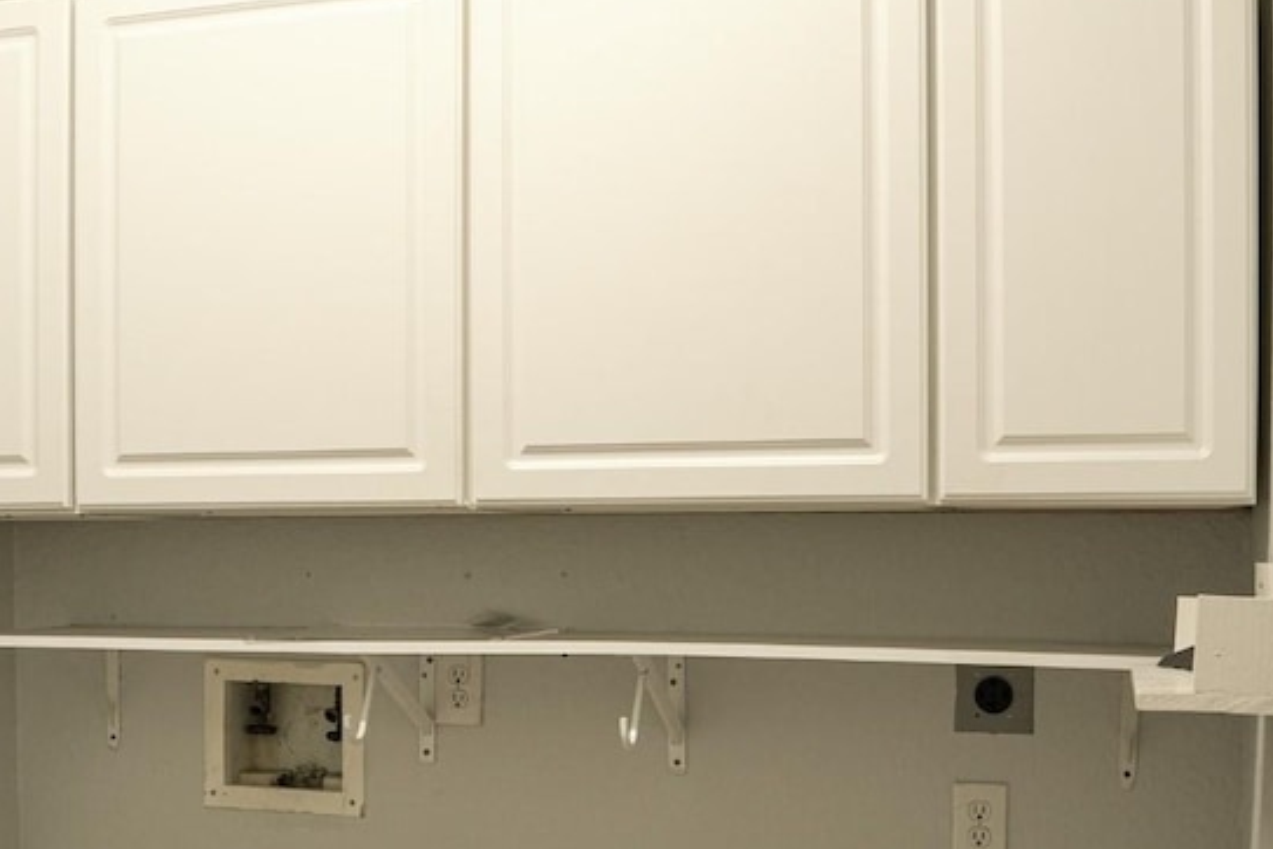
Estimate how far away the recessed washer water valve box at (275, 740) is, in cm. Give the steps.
Edge pixels: (203, 739), (364, 739)
Actual size ≈ 27.0 cm
Apparent size = 364 - 203 = 161 px
Focal length ≈ 1490 px
Depth = focal length · actual size / apparent size = 1490 · 27.0 / 161 = 249.9 cm
